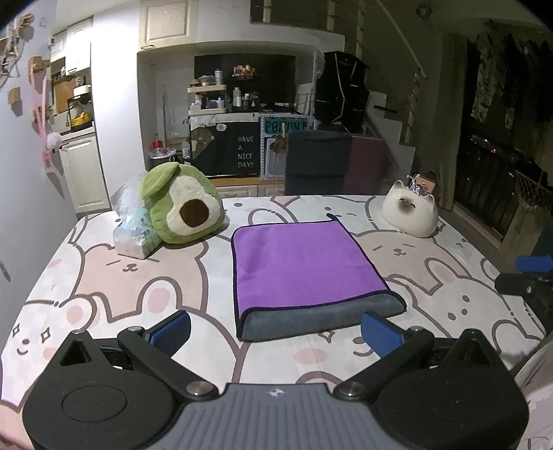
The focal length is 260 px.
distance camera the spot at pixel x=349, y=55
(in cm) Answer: approx. 161.3 centimeters
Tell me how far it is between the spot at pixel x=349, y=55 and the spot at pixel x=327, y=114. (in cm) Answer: approx. 59.3 centimeters
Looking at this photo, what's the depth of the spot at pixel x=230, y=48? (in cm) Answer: approx. 170.7 centimeters
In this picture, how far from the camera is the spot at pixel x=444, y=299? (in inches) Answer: approx. 17.8 inches
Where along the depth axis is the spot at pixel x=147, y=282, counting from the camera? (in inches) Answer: approx. 18.3 inches
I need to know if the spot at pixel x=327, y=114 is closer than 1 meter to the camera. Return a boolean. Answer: false
